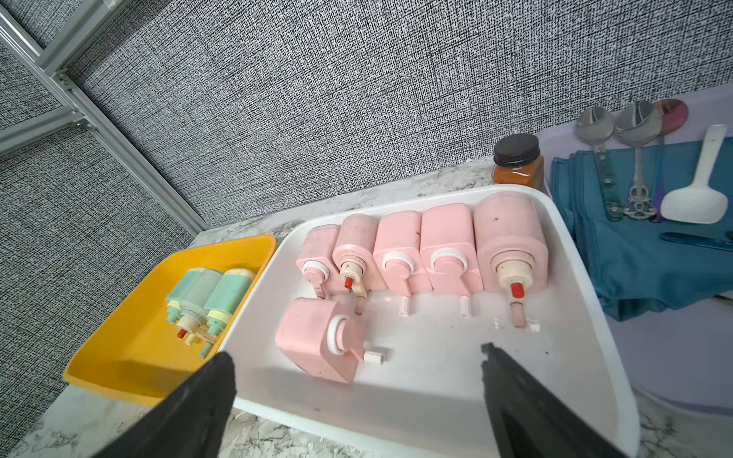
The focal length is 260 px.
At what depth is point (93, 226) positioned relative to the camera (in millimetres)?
665

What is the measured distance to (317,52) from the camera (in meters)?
0.48

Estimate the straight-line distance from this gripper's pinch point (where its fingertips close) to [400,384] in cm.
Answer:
19.8

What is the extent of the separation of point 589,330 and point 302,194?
2.018 ft

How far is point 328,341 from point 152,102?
72.8 cm

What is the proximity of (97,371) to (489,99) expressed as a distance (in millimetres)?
822

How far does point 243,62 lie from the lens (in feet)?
1.72

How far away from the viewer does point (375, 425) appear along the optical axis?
0.24 metres

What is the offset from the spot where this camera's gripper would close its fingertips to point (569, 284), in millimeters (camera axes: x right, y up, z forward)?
(170, 4, 110)

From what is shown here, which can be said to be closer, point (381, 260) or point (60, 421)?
point (381, 260)

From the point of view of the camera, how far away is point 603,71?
0.39 m

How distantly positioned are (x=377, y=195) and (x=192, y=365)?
1.399 feet

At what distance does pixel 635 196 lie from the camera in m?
0.29

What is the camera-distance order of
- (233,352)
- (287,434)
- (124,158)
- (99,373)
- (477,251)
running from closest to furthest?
1. (477,251)
2. (287,434)
3. (233,352)
4. (99,373)
5. (124,158)

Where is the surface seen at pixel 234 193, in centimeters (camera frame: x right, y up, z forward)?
(-36.5, 7.9, 76.3)

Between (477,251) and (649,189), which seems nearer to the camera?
(477,251)

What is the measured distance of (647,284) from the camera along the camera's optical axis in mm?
203

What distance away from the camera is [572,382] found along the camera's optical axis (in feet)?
0.68

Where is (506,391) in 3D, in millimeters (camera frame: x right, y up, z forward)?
(48, -51, 82)

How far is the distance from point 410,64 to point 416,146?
14.3 cm

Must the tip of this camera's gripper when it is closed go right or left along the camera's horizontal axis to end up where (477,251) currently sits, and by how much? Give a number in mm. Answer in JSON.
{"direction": "right", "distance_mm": 115}

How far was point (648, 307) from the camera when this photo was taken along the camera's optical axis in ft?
0.66

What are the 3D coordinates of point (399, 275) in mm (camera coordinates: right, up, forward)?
(48, -57, 294)

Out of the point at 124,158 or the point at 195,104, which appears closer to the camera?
the point at 195,104

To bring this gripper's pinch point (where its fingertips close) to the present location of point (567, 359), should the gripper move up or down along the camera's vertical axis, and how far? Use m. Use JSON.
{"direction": "down", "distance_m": 0.056}

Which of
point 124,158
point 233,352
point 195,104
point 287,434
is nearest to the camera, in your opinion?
point 287,434

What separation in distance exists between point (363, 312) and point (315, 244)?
0.349 feet
